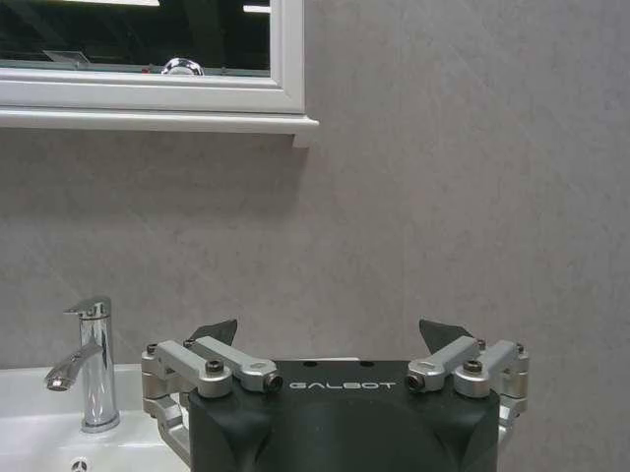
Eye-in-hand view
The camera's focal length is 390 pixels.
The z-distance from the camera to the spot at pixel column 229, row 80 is 21.3 inches.
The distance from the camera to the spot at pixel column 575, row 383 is 28.8 inches.
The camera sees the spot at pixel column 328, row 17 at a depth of 26.0 inches.
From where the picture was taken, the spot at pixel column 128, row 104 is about 20.6 inches away.
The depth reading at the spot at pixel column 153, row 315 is 25.2 inches.
